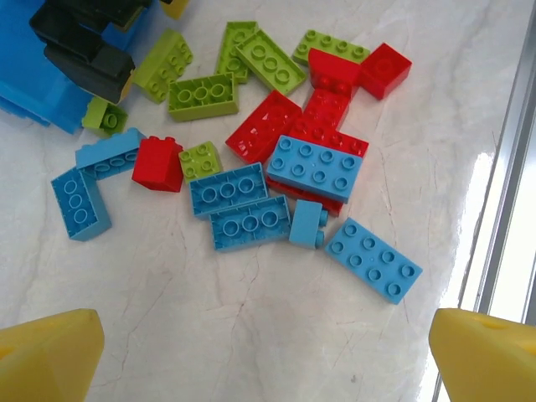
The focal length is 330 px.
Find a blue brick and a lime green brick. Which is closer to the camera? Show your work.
Blue brick: at (363, 253), depth ≈ 23.9 cm
Lime green brick: at (164, 64), depth ≈ 31.5 cm
Depths: 23.9 < 31.5
Closer: blue brick
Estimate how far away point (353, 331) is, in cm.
24.5
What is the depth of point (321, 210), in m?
0.241
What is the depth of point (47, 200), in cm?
32.9
